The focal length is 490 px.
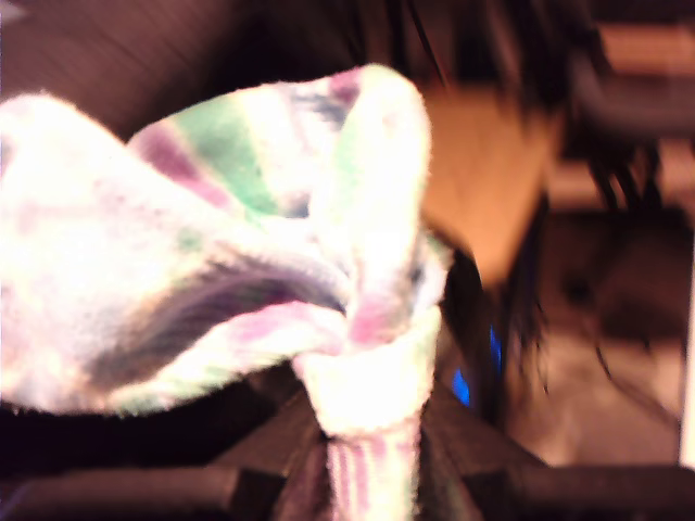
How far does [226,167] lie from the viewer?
0.371 ft

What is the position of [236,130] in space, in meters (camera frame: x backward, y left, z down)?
(-0.113, 0.027, -0.031)

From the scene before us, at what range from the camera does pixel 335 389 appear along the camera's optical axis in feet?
0.28

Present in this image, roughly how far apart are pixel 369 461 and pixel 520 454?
2.6cm

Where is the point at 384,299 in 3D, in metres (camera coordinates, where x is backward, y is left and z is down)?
(-0.084, -0.005, 0.006)

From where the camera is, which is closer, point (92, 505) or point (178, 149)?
point (92, 505)

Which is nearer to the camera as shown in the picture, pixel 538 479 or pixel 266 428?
pixel 538 479

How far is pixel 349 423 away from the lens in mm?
84

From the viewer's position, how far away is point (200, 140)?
0.366ft

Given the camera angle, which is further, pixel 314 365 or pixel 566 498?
pixel 314 365

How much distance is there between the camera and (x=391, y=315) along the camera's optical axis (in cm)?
8.5

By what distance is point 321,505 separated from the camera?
0.10 meters

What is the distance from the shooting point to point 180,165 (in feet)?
0.37

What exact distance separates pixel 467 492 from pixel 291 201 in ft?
0.23

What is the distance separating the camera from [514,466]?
7.8 centimetres

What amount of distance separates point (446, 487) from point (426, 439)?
1.0 cm
